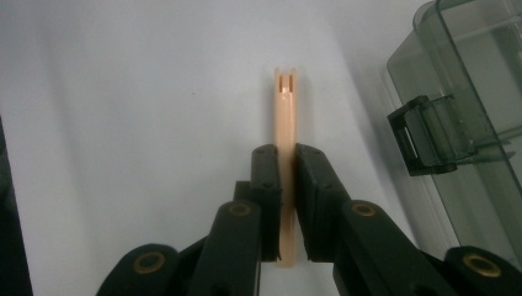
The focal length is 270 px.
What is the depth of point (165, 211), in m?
0.12
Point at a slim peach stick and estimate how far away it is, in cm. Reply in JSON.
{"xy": [285, 89], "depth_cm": 9.7}
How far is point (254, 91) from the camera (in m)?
0.12
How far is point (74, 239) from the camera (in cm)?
12.2
